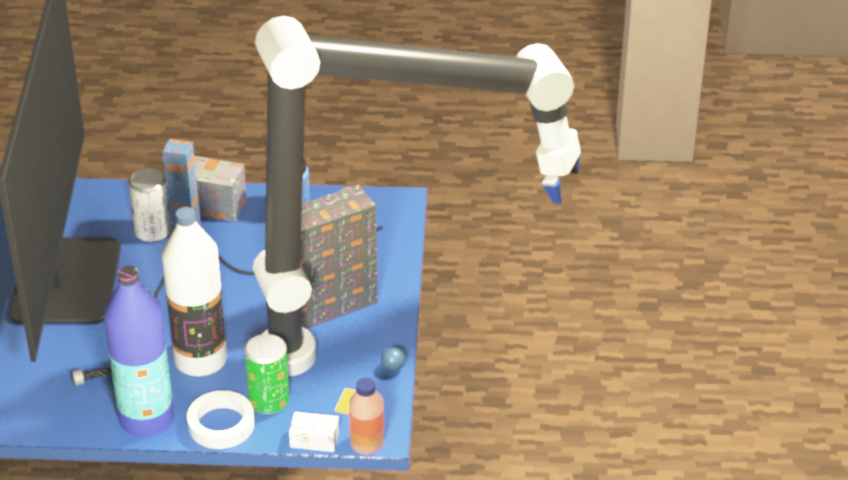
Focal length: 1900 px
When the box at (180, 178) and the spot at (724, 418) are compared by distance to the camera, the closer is the box at (180, 178).
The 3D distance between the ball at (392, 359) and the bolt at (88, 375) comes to 0.50 meters.
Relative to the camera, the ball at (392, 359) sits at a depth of 3.11 meters.
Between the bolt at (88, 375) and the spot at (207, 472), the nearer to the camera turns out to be the bolt at (88, 375).
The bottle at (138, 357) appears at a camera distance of 2.91 meters.
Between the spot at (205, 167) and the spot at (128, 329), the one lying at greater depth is the spot at (205, 167).
